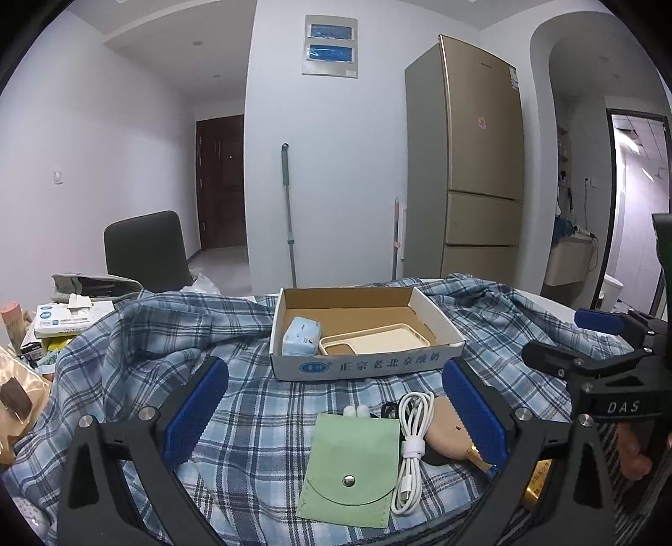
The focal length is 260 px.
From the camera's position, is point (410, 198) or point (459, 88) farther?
point (410, 198)

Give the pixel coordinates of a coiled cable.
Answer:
(414,440)

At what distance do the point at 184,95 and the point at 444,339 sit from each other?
413.5 cm

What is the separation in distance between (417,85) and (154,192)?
8.892 ft

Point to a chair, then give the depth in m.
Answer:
(147, 251), 0.810 m

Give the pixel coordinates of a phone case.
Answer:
(373,340)

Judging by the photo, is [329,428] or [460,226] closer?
[329,428]

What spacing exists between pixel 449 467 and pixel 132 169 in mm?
2820

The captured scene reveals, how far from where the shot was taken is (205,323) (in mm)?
316

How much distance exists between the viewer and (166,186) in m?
2.466

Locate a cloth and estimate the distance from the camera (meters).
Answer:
(251, 403), 0.246 meters

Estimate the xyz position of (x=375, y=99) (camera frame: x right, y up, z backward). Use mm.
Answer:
(232, 1085, -1226)

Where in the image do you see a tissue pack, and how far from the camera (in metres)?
(300, 336), 0.318 metres

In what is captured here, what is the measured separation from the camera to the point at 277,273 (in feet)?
4.942

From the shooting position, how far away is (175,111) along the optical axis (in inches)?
91.95

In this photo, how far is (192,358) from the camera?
0.290 m

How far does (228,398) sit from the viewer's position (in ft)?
0.817

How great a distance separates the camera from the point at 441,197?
1084 mm

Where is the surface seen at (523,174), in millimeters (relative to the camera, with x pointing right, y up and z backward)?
(994, 579, -1012)

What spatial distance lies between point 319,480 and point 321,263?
140.0cm

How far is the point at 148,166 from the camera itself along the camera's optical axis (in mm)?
1982

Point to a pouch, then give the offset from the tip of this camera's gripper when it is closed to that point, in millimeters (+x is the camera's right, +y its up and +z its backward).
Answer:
(350, 466), offset (12, -105, -30)

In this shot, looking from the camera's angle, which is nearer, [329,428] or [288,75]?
[329,428]
